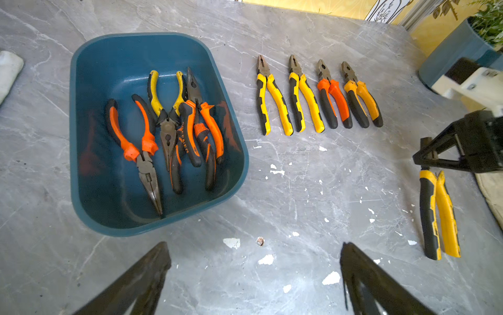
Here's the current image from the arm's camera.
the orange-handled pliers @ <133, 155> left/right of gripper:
left
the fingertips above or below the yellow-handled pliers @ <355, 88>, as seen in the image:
below
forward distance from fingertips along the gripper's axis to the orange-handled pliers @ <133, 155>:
13 centimeters
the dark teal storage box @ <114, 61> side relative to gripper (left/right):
left
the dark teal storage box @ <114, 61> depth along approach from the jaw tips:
21 centimeters
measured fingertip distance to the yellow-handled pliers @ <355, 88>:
39 centimeters
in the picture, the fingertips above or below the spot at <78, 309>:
above
